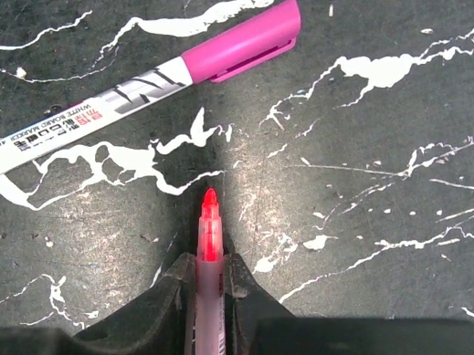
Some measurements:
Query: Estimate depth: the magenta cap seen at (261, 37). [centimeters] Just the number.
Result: 13.0
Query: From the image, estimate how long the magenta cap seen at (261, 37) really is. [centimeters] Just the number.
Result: 4.1
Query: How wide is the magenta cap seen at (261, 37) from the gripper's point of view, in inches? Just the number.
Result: 0.6
